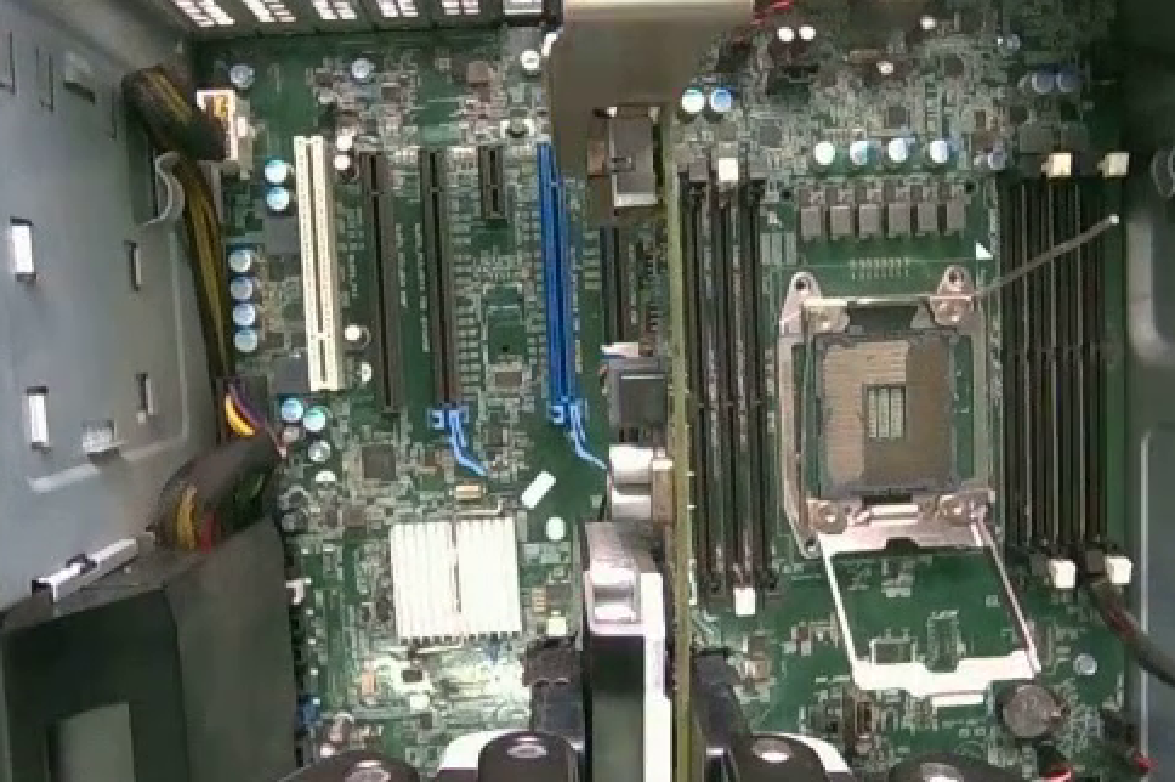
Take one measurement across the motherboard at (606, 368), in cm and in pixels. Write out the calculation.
Real size ≈ 31.2 cm
Endpoints: (241, 378), (1118, 356)
Apparent size = sqrt((1118 - 241)^2 + (378 - 356)^2) = 877 px
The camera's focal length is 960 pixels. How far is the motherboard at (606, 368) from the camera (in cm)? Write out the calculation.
Depth = focal length * real size / apparent size = 960 * 31.2 / 877 = 34.2 cm
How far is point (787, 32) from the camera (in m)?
0.325
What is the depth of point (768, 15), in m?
0.332
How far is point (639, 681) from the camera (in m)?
0.133
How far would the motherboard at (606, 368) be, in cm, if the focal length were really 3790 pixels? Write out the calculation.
Depth = focal length * real size / apparent size = 3790 * 31.2 / 877 = 134.8 cm
